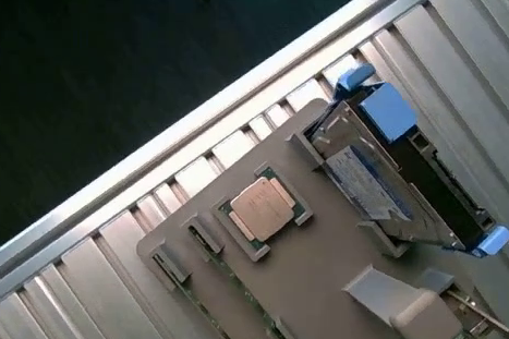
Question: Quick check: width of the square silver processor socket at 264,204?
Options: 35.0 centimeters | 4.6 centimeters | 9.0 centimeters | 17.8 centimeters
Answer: 4.6 centimeters

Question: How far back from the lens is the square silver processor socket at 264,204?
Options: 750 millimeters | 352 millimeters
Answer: 352 millimeters

